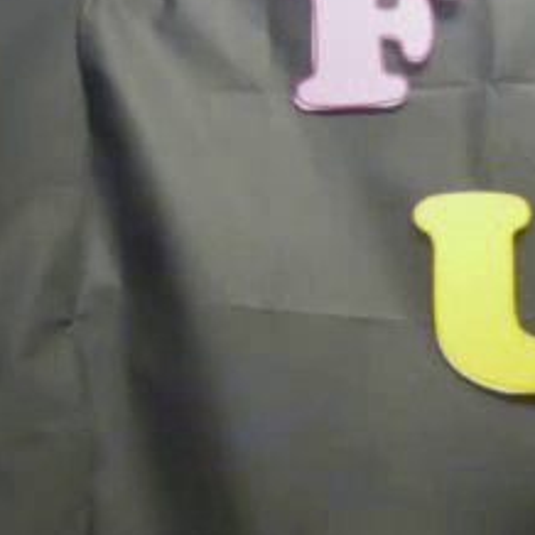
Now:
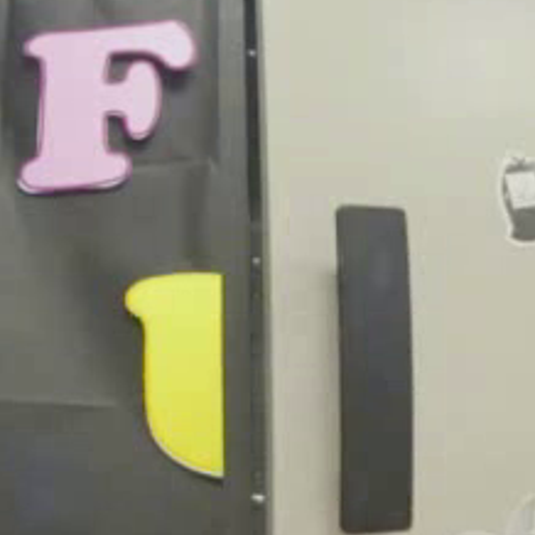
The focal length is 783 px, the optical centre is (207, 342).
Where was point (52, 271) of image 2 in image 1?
[336, 186]
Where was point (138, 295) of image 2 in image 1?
[425, 212]
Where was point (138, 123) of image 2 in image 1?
[414, 48]
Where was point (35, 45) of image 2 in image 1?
out of view
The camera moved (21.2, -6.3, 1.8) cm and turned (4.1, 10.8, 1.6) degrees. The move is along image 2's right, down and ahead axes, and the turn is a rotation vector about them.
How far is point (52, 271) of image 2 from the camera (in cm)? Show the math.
In image 1: (336, 186)
Lens distortion: too large to triangulate
Depth ≈ 120.6 cm
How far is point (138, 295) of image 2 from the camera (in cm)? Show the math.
In image 1: (425, 212)
Lens distortion: too large to triangulate
Depth ≈ 118.4 cm
